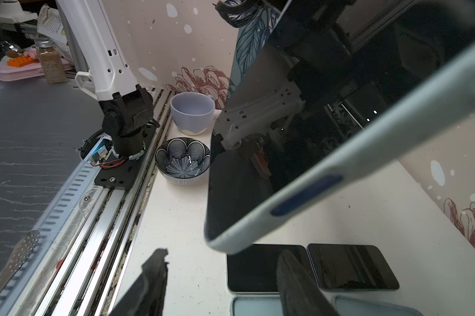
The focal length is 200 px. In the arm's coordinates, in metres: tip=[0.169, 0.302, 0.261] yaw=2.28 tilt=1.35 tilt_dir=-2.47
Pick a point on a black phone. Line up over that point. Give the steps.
Black phone: pixel (263, 268)
Spot straight below the gripper: below the picture
Gap right in the picture ~ 0.116 m
Gap up in the picture ~ 0.097 m
Picture right, in the arm's axes = (cos(yaw), sin(yaw)) = (cos(2.28), sin(2.28)) = (-0.651, 0.759)
Picture up, in the arm's axes = (-sin(yaw), cos(yaw)) = (-0.759, -0.651)
Move = gap right * picture right + gap up * picture up = 0.116 * (-0.651, 0.759) + 0.097 * (-0.759, -0.651) = (-0.149, 0.025) m
New position = tip + move = (0.169, 0.302) + (-0.149, 0.025) = (0.020, 0.327) m
Distance to move = sqrt((-0.149)**2 + 0.025**2) = 0.151 m
Lined up already (within 0.02 m)? 0.151 >= 0.02, so no
